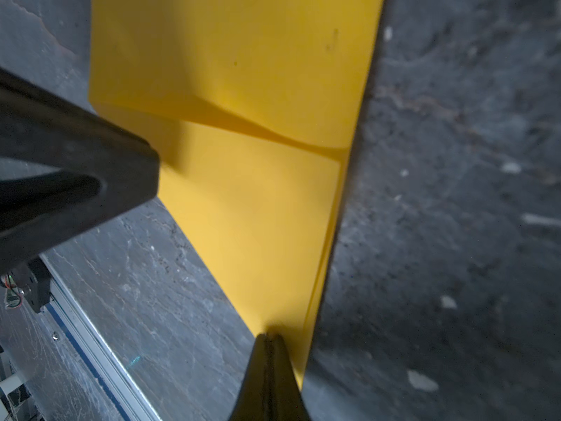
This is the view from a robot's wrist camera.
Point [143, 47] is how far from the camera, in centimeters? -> around 8.3 cm
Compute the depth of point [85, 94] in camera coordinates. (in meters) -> around 0.109 m
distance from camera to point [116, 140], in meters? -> around 0.058 m
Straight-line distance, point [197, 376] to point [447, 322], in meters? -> around 0.131 m
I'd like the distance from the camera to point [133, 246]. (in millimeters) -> around 127 mm
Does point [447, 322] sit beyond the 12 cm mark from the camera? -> no
